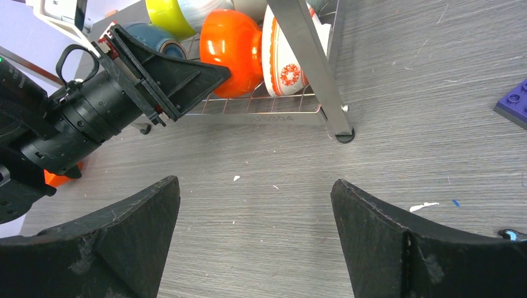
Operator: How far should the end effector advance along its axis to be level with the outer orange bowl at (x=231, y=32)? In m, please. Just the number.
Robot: 0.211
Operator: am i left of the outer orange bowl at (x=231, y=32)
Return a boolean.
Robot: False
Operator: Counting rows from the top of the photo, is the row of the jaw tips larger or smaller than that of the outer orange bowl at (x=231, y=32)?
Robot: Larger
